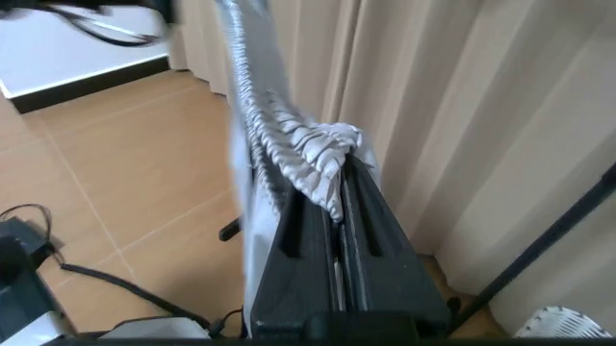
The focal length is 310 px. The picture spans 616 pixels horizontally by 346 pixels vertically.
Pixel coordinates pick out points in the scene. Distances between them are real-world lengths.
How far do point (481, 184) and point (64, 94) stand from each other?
194.7 centimetres

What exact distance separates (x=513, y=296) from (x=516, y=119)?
0.581 metres

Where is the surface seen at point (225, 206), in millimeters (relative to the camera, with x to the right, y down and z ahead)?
(-296, 127, 1193)

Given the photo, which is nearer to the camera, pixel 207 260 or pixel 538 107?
pixel 538 107

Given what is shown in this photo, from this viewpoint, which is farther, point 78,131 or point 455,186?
point 78,131

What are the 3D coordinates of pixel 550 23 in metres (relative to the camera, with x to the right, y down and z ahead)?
(0.449, -0.272, 0.564)

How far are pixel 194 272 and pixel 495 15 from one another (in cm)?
106.2

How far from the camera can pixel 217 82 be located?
138.9 centimetres

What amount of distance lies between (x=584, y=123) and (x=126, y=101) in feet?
5.884

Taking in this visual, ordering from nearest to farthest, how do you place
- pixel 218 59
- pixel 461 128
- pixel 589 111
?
pixel 589 111, pixel 461 128, pixel 218 59

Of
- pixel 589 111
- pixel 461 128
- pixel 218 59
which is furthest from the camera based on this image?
pixel 218 59

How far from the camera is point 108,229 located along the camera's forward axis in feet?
3.660

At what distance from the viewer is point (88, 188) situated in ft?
4.048

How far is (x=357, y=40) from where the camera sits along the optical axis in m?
0.808

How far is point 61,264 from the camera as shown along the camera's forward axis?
40.18 inches

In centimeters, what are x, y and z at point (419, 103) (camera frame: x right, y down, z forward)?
(29.7, -17.9, 80.5)

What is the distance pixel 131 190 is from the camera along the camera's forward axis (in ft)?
4.038

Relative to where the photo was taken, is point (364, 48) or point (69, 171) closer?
point (364, 48)

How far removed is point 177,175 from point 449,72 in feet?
3.451

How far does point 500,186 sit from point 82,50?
6.700ft

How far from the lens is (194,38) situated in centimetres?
128.6

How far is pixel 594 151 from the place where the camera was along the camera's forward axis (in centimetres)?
62.3

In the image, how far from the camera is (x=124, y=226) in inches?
44.33
